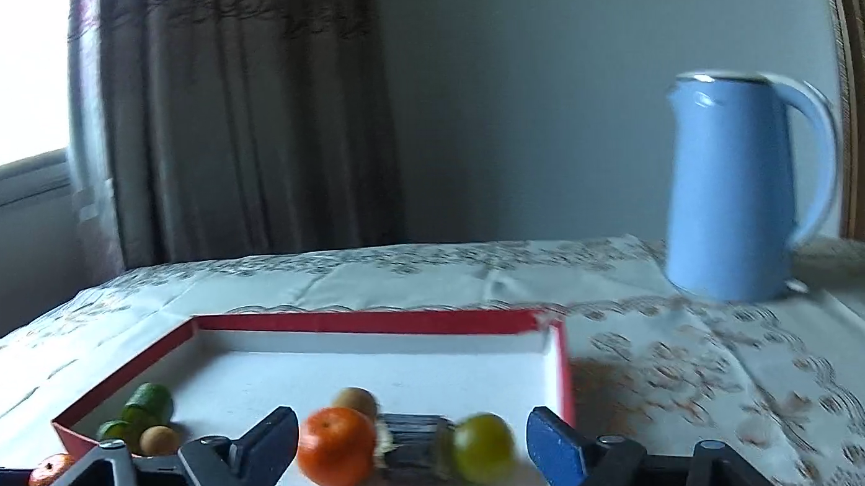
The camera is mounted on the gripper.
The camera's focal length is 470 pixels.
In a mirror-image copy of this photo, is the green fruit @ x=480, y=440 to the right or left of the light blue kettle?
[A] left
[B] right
[B]

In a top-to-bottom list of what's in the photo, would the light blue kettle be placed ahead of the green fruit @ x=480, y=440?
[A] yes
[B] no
[A]

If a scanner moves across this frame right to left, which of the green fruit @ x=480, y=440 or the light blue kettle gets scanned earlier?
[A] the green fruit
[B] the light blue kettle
[B]

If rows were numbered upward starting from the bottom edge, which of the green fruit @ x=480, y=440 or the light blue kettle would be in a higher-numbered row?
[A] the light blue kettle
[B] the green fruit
[A]

